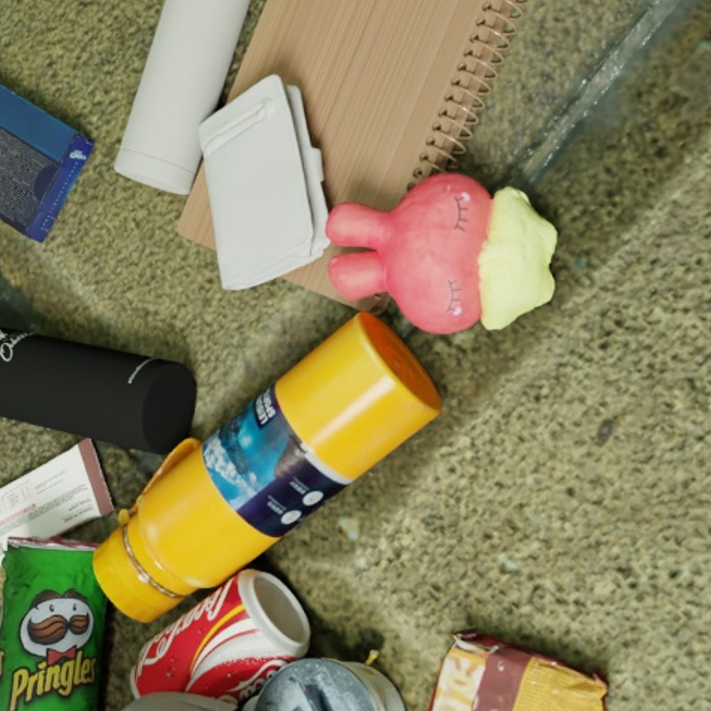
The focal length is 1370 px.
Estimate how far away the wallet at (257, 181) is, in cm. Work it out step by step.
Edge pixels: (254, 83), (282, 276)
Physical span parallel to the image plane ≈ 12.1 cm
Span in pixels = √((282 − 254)² + (276 − 83)²) = 195 px
Depth = focal length × physical span ÷ span in pixels = 1370 × 12.1 ÷ 195 = 85.0 cm
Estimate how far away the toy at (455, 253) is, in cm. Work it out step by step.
Edge pixels: (326, 233), (556, 233)
Physical span parallel to the image plane ≈ 13.3 cm
Span in pixels = 556 − 326 = 230 px
Depth = focal length × physical span ÷ span in pixels = 1370 × 13.3 ÷ 230 = 79.2 cm
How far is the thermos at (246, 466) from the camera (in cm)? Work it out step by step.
Edge pixels: (104, 589), (411, 350)
Physical span parallel to the image plane ≈ 23.8 cm
Span in pixels = √((411 − 104)² + (589 − 350)²) = 389 px
Depth = focal length × physical span ÷ span in pixels = 1370 × 23.8 ÷ 389 = 83.8 cm
